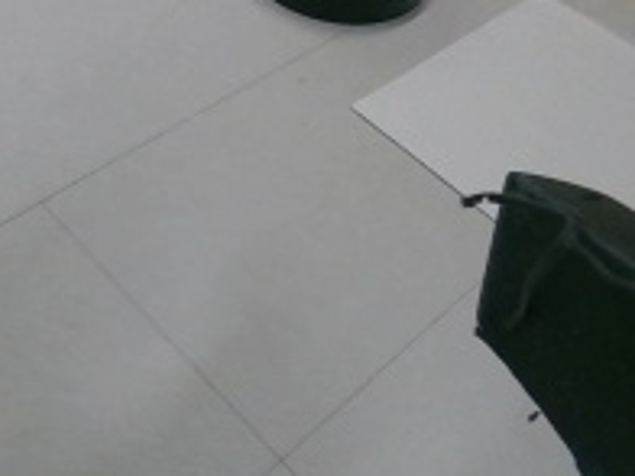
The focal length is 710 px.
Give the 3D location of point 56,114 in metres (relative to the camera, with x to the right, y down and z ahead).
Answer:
(-0.077, -0.037, 0.200)

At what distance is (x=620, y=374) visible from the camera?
0.084 metres

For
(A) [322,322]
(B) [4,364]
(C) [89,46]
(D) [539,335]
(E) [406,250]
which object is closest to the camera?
(D) [539,335]

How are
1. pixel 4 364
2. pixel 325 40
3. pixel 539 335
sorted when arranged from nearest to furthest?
pixel 539 335 < pixel 4 364 < pixel 325 40

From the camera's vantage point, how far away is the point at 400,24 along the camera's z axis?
261 millimetres

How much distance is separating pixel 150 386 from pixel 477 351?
0.082 metres

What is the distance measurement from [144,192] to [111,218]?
1.3cm

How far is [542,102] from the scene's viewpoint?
251mm

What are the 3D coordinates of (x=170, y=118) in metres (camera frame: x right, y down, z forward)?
(-0.045, -0.036, 0.210)

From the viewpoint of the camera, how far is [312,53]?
0.792ft

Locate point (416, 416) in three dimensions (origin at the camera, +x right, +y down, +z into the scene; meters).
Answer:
(0.022, 0.042, 0.169)

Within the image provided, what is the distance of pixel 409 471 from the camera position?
0.526ft

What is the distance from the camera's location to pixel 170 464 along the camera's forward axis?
14.7 cm

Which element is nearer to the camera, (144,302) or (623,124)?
(144,302)

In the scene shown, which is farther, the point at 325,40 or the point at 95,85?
the point at 325,40

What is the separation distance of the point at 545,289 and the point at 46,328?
11.2 centimetres

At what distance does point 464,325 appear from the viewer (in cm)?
18.9

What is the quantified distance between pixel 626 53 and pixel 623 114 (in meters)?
0.035

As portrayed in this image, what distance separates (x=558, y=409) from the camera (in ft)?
0.308

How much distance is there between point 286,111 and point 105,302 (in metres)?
0.088

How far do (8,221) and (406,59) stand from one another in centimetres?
14.4

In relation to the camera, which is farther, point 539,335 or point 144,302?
point 144,302

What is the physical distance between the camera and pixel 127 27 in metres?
0.230
